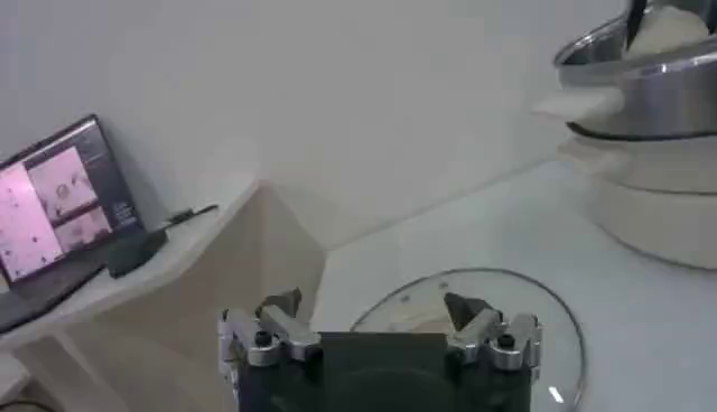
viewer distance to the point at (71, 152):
0.702 metres
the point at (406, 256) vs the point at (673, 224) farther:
The point at (406, 256)
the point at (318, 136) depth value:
0.704 metres
